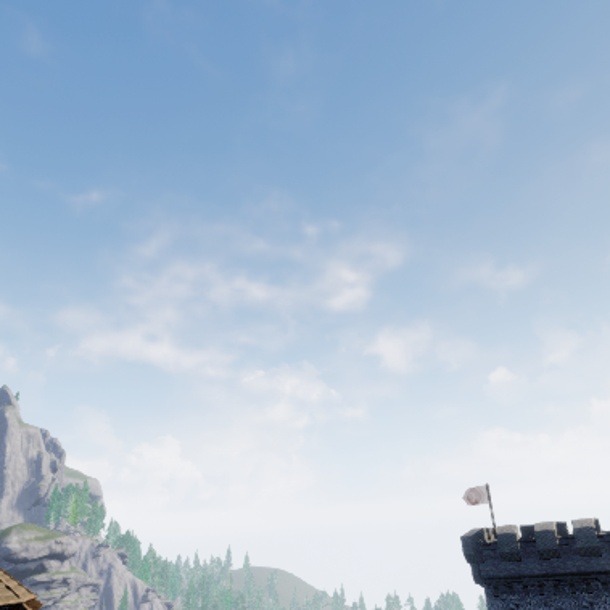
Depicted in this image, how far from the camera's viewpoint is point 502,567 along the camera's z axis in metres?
33.9

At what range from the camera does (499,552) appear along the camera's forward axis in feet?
111

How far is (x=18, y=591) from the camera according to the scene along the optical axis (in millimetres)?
18537

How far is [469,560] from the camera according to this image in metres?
35.4

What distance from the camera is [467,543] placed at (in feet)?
116

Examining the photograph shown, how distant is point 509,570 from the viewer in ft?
110

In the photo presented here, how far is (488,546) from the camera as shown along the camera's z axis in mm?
34875

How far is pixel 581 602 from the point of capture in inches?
1230
